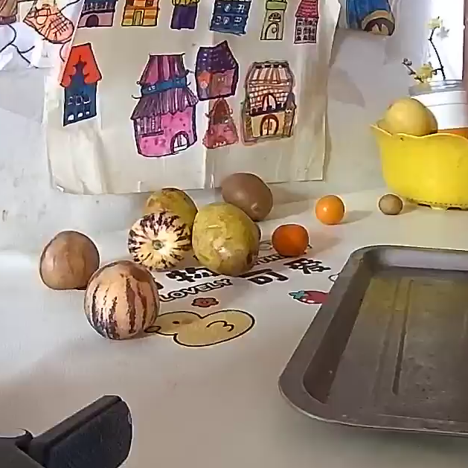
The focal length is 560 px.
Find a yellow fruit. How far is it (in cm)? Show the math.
Location: (409, 117)
Edge pixels: (383, 114), (436, 119)
Size in pixels = sqrt((436 - 383)^2 + (119 - 114)^2) = 53 px
Real size: about 6.7 cm
Depth = focal length * real size / size in pixels = 560 * 6.7 / 53 = 70.8 cm
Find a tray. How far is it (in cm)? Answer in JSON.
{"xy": [459, 342], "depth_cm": 34.4}
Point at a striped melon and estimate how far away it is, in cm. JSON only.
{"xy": [121, 299], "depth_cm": 32.1}
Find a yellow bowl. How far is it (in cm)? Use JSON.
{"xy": [442, 174], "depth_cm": 67.2}
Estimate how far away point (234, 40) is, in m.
0.605
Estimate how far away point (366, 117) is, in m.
0.784
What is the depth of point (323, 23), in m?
0.678
